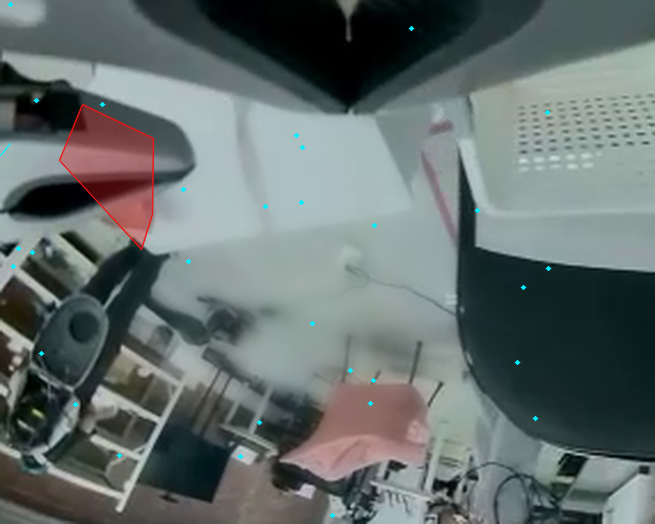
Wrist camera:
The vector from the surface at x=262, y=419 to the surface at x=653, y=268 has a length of 4.975 m.
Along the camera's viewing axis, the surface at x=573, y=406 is 0.259 m out.
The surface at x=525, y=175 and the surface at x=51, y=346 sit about 2.012 m from each other.
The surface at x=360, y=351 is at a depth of 2.280 m.
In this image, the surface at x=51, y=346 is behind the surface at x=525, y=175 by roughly 1.154 m.
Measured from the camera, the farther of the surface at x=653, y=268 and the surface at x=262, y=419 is the surface at x=262, y=419.
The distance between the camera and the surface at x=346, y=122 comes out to 0.499 m.
